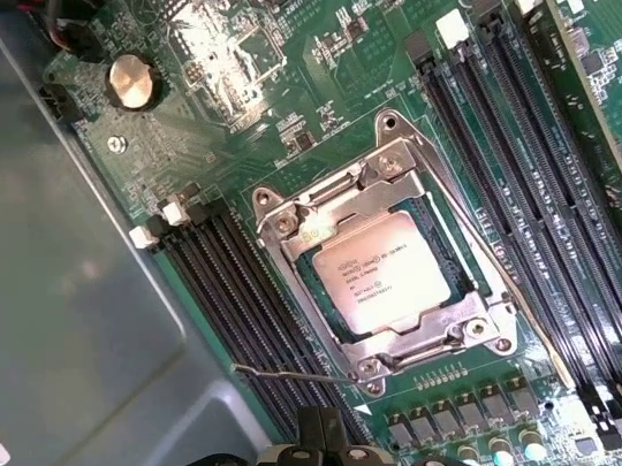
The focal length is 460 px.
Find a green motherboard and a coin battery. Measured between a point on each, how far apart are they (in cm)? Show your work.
Green motherboard: at (262, 69), depth ≈ 16.7 cm
Coin battery: at (131, 82), depth ≈ 17.9 cm
Difference across the image ≈ 5.3 cm
Depth difference = 17.9 - 16.7 = 1.2 cm
Straight-line distance = √(difference across the image² + depth difference²) = √(5.3² + 1.2²) = 5.4 cm
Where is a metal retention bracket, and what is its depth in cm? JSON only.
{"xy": [296, 219], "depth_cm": 17.7}
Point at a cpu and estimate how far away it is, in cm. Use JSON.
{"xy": [385, 273], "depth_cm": 17.1}
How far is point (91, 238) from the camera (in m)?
0.19
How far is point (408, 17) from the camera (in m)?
0.15
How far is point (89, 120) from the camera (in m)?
0.20
